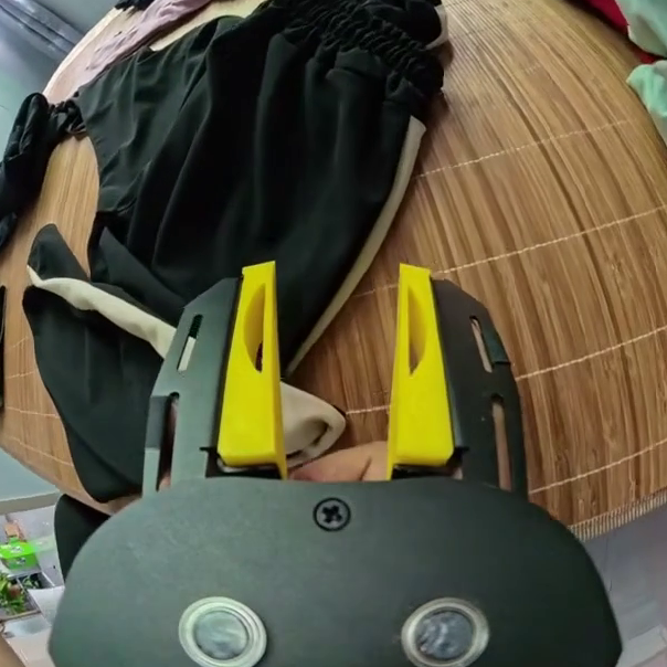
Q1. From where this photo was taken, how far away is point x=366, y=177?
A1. 19.9 centimetres

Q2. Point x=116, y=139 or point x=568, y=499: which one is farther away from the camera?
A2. point x=116, y=139

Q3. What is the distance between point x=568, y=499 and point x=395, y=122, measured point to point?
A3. 29.6 centimetres

